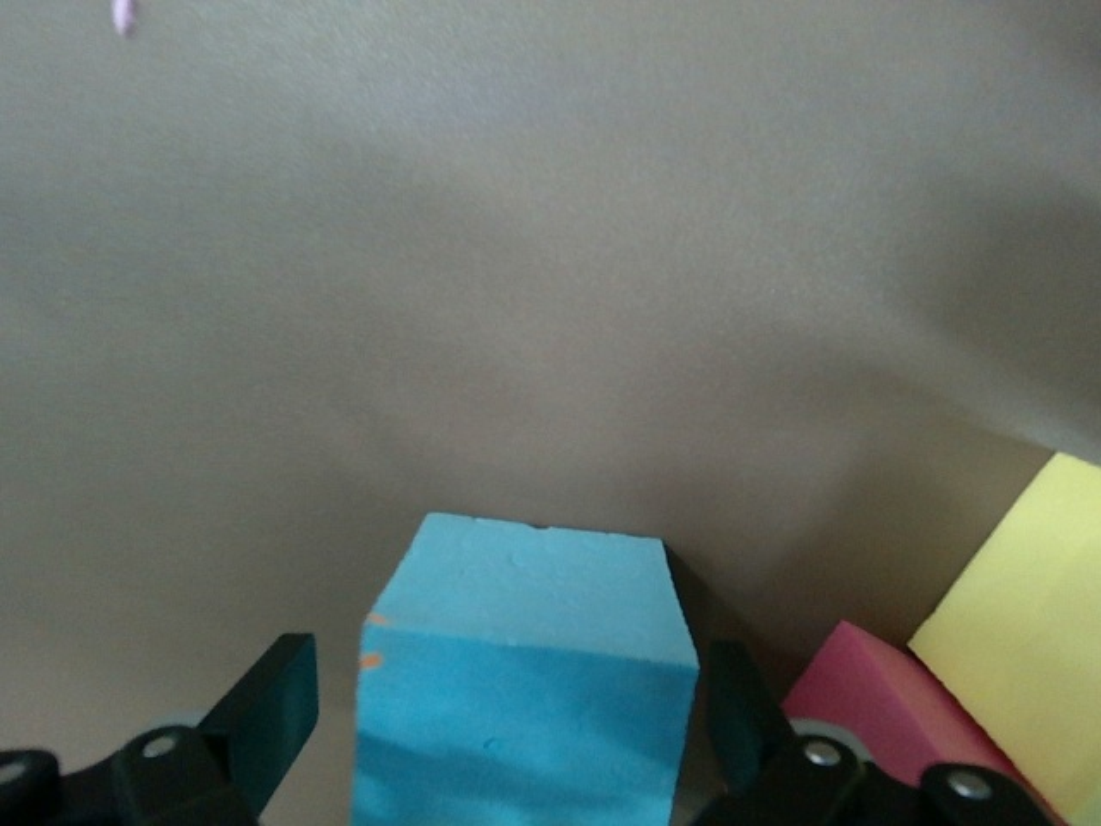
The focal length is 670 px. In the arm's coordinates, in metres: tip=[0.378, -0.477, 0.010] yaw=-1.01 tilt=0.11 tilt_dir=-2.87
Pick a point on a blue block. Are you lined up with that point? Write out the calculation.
Blue block: pixel (516, 689)
Spot straight below the gripper: (514, 672)
Offset right in the picture ≈ 0.004 m
Offset up in the picture ≈ 0.021 m (as if seen from straight overhead; perspective puts the point's pixel below the landing spot)
Picture right, in the arm's axes = (cos(yaw), sin(yaw)) = (cos(-1.01), sin(-1.01)) = (0.532, -0.847)
Picture up, in the arm's axes = (-sin(yaw), cos(yaw)) = (0.847, 0.532)
Move = offset right · picture right + offset up · picture up = 0.004 · (0.532, -0.847) + 0.021 · (0.847, 0.532) = (0.020, 0.008) m
Target = tip + move = (0.378, -0.477) + (0.020, 0.008) = (0.398, -0.469) m
Distance to move = √(0.020² + 0.008²) = 0.022 m
Lined up (within 0.02 m)? 0.022 ≥ 0.02, so no
